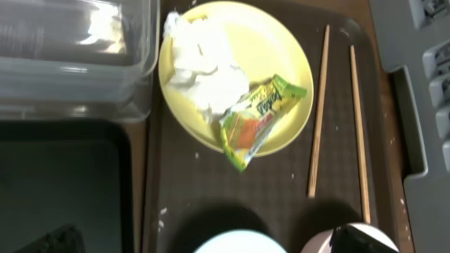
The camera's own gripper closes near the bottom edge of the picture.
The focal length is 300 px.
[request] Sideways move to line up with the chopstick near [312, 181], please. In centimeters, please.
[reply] 12.3 centimeters to the right.
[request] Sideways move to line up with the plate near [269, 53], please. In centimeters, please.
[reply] 7.6 centimeters to the right.
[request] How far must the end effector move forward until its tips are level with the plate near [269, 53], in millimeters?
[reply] 299 millimeters.
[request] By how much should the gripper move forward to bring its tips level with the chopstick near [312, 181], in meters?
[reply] 0.215 meters.
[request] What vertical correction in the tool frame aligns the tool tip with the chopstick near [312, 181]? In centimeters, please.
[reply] 12.5 centimeters down.
